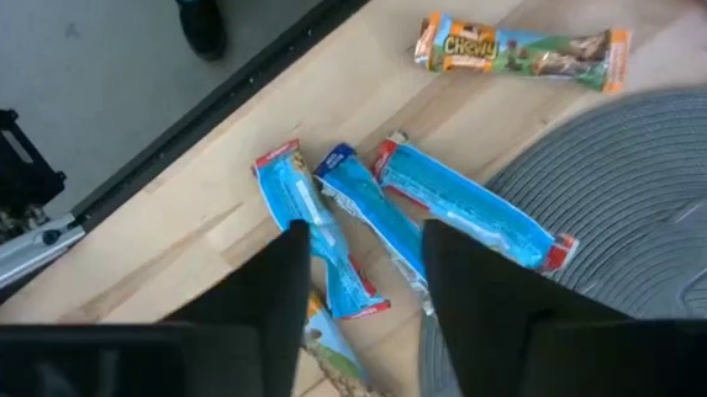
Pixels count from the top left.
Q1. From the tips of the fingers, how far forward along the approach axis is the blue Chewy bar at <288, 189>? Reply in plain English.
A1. The axial distance from the jaws to the blue Chewy bar at <288, 189> is 136 mm.

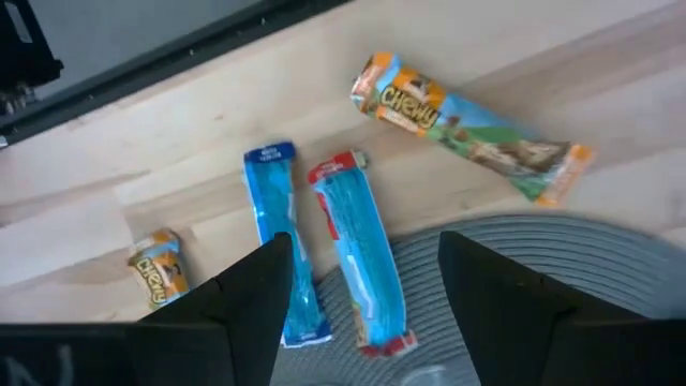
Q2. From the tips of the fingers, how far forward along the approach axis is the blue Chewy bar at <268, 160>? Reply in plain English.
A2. The axial distance from the jaws to the blue Chewy bar at <268, 160> is 110 mm.

